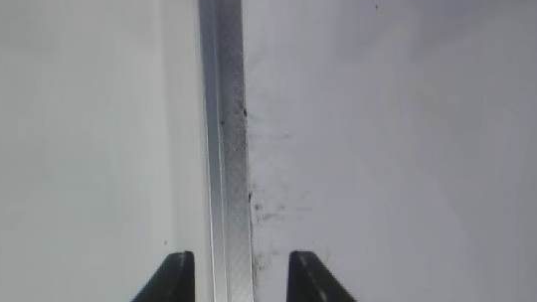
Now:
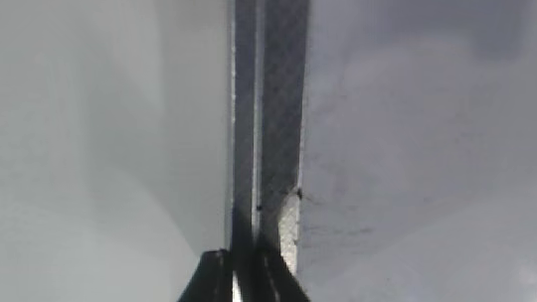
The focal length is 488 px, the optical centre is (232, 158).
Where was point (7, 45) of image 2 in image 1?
[80, 33]
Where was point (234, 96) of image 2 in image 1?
[204, 55]
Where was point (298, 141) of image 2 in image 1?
[242, 80]
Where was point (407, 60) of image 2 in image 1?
[297, 32]
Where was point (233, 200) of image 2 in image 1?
[206, 117]
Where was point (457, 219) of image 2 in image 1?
[341, 127]
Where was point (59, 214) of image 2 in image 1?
[104, 134]
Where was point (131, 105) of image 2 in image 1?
[147, 65]
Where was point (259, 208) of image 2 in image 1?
[222, 122]
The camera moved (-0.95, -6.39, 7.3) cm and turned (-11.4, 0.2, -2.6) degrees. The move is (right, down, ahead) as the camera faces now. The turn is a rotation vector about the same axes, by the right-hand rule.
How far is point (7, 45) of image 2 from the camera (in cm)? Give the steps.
Same point in image 1: (80, 33)
Lens distortion: small
With the camera's turn undone = (80, 33) rotated by (11.4, -0.2, 2.6) degrees = (75, -85)
Shift in y = -85 - 45 = -130 px
Pixels from centre = -85 - 158 = -243 px
Depth = (focal length * move down - pixels from centre * move ahead) / shift = (488 * (-6.39) - (-243) * 7.3) / (-130) = (-3118.32 - (-1773.9)) / (-130) = -1344.42 / (-130) = 10.3 cm
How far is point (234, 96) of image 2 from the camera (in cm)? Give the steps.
Same point in image 1: (204, 55)
Lens distortion: small
With the camera's turn undone = (204, 55) rotated by (11.4, -0.2, 2.6) degrees = (208, -54)
Shift in y = -54 - 96 = -150 px
Pixels from centre = -54 - 158 = -212 px
Depth = (focal length * move down - pixels from centre * move ahead) / shift = (488 * (-6.39) - (-212) * 7.3) / (-150) = (-3118.32 - (-1547.6)) / (-150) = -1570.72 / (-150) = 10.5 cm
